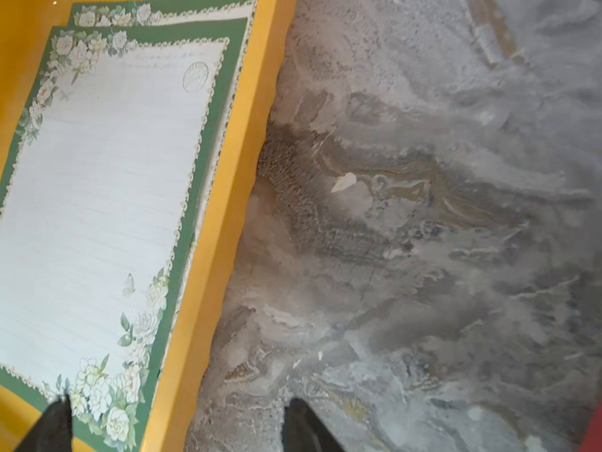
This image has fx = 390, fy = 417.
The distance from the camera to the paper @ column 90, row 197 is 9.1 inches.
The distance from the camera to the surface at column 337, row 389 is 7.6 inches.
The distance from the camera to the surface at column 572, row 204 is 7.6 inches.
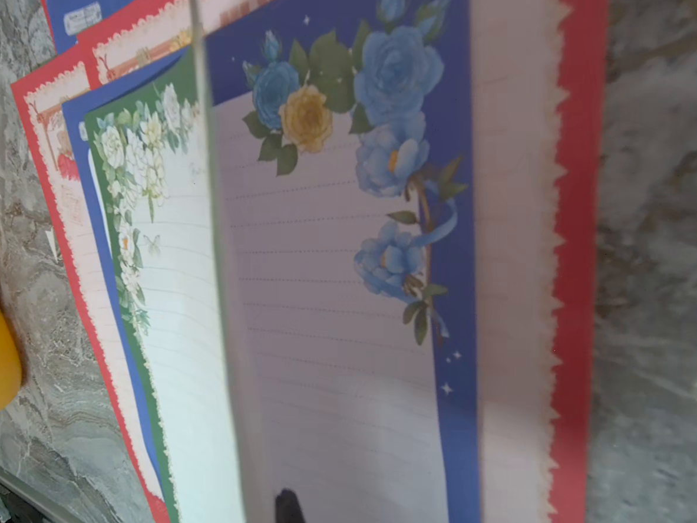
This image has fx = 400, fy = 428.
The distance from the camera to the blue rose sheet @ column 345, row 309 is 5.1 inches.
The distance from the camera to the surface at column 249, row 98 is 5.0 inches.
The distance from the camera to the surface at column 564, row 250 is 4.0 inches.
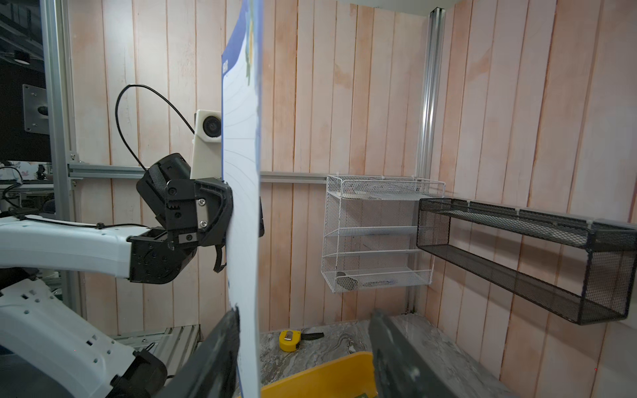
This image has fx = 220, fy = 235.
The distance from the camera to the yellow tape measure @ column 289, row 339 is 23.3 inches.
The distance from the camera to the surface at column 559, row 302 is 14.9 inches.
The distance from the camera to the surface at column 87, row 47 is 21.2 inches.
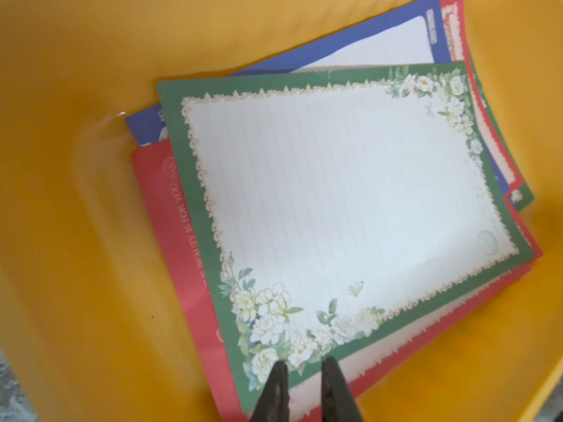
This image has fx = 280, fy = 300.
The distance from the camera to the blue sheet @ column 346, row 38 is 7.2 inches.
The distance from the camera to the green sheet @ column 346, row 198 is 7.0 inches.
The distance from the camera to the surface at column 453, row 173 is 8.2 inches.
